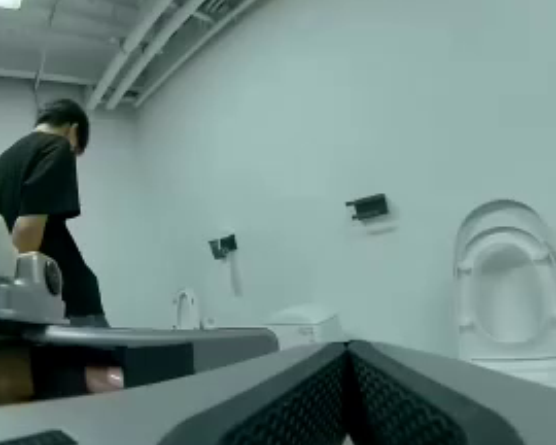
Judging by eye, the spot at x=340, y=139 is 1.5 m from the camera.
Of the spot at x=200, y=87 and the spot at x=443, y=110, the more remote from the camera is the spot at x=200, y=87.
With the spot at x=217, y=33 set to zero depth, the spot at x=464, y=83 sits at -1.0 m.
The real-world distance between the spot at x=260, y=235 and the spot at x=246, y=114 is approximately 0.8 m.
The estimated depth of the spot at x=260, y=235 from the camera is 1.9 m.
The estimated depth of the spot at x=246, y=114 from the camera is 1.9 m.
